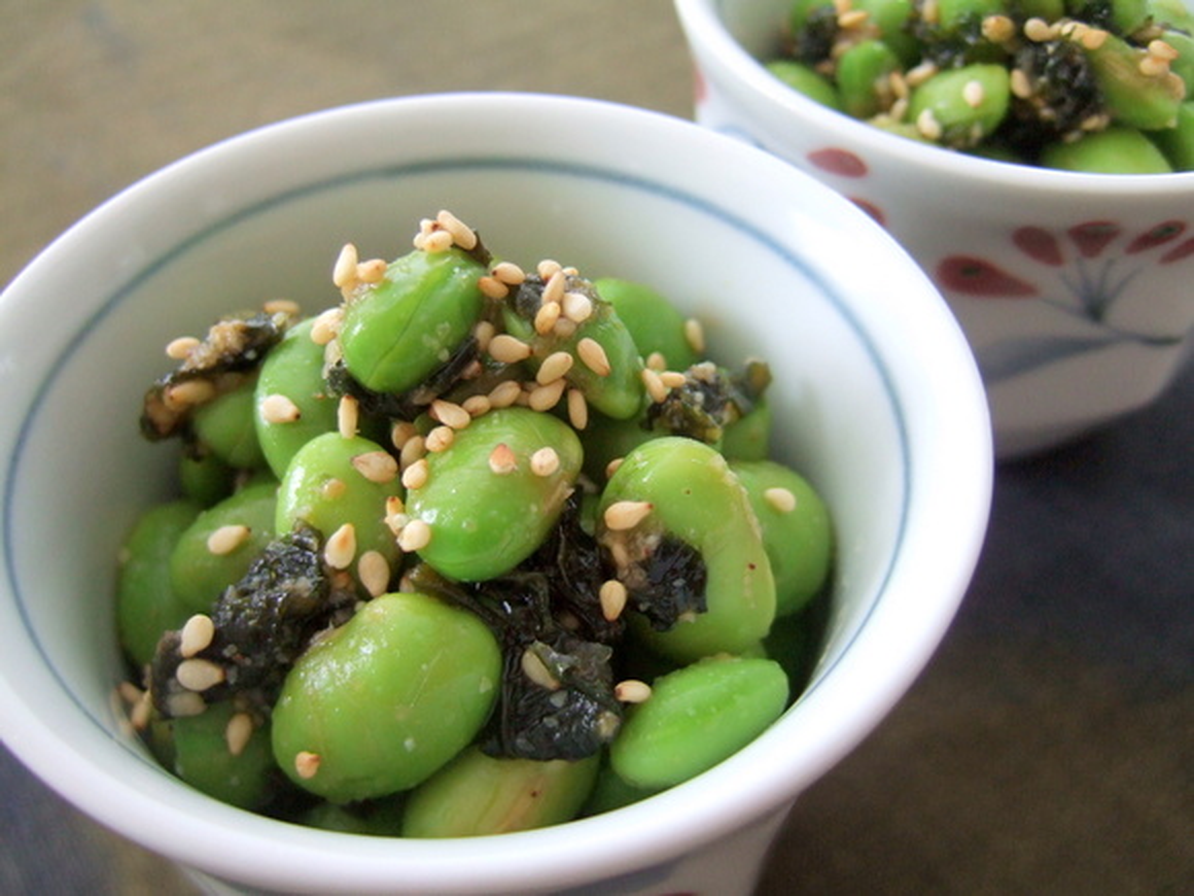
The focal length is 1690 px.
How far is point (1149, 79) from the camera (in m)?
0.150
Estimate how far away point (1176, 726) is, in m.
0.153
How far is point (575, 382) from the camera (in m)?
0.122
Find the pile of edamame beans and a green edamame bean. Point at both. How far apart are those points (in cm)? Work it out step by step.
Pile of edamame beans: pixel (462, 550), depth ≈ 11.1 cm
Green edamame bean: pixel (385, 699), depth ≈ 10.9 cm
Offset across the image ≈ 1.1 cm
Depth offset = 11.1 − 10.9 = 0.2 cm
Distance = √(offset across the image² + depth offset²) = √(1.1² + 0.2²) = 1.1 cm
